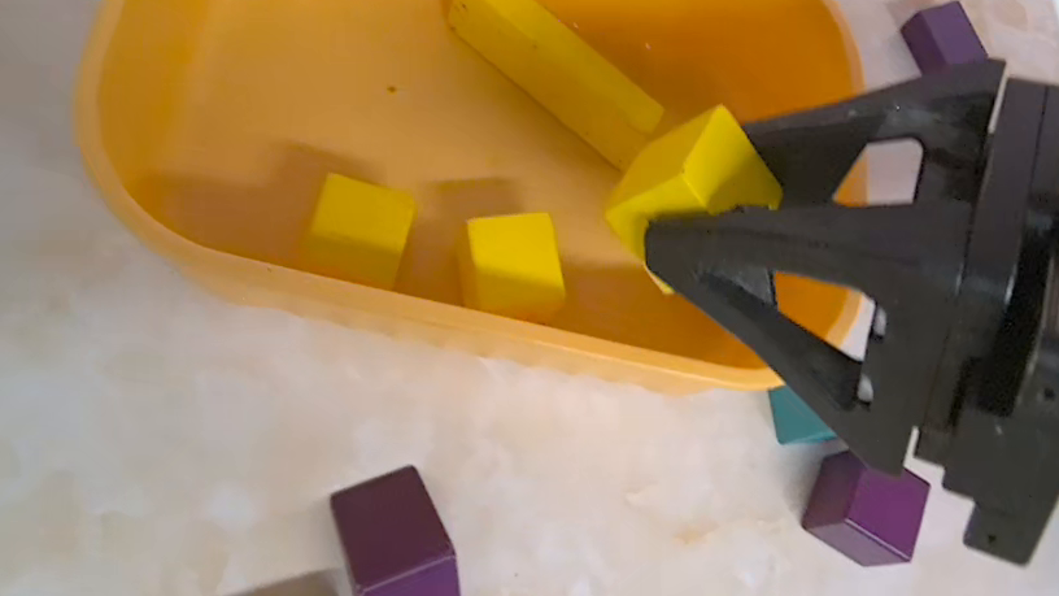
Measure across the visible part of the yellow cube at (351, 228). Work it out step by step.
Actual size ≈ 2.9 cm
Opposite edges: (314, 218), (405, 244)
Size in the image = sqrt((405 - 314)^2 + (244 - 218)^2) = 95 px
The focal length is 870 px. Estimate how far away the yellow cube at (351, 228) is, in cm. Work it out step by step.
Depth = focal length * actual size / size in the image = 870 * 2.9 / 95 = 26.6 cm
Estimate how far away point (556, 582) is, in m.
0.294
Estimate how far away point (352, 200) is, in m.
0.279
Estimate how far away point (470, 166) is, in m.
0.329
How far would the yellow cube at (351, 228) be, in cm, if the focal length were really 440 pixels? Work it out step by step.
Depth = focal length * actual size / size in the image = 440 * 2.9 / 95 = 13.4 cm
